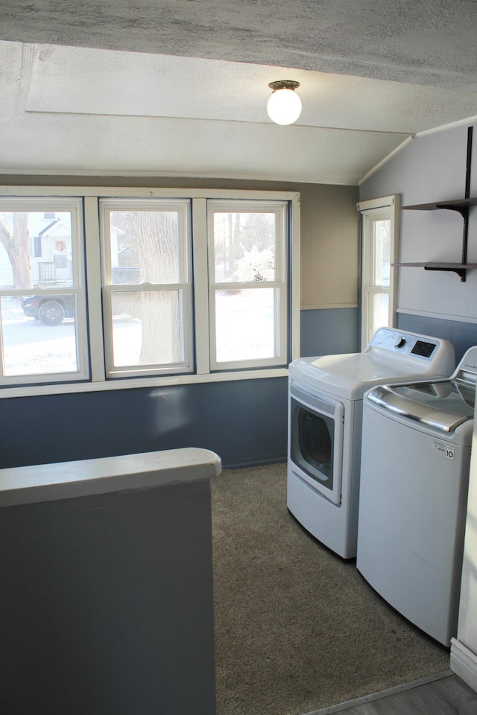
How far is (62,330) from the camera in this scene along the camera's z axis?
12.6 feet

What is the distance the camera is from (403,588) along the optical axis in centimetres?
250

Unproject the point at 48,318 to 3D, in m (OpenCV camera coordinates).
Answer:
(-1.25, -0.26, 3.81)

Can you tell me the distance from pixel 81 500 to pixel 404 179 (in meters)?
3.15

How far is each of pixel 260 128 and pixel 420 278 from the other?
134cm

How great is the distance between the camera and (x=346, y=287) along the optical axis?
4.35 metres

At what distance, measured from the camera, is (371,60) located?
1684mm

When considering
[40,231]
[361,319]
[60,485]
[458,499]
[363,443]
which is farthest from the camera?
[361,319]

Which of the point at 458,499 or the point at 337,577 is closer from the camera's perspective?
the point at 458,499

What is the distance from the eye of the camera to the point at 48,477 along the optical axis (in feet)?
4.24

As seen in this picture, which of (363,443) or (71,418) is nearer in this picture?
(363,443)

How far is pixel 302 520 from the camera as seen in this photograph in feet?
11.0

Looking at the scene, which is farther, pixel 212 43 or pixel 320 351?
pixel 320 351

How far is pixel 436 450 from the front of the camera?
2.25 meters

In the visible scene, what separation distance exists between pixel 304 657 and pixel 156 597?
121 centimetres

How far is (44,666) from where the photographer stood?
1.34m

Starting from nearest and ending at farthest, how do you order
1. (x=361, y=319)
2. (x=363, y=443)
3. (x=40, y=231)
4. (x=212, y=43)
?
(x=212, y=43), (x=363, y=443), (x=40, y=231), (x=361, y=319)

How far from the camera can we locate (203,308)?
158 inches

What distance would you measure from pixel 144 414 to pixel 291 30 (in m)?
2.94

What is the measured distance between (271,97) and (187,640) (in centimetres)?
232

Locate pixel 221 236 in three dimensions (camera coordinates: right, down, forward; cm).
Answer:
(-12, -85, 406)

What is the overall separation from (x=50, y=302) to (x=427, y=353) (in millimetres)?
2370

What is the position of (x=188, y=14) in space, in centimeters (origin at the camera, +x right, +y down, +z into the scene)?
(-11, -77, 130)
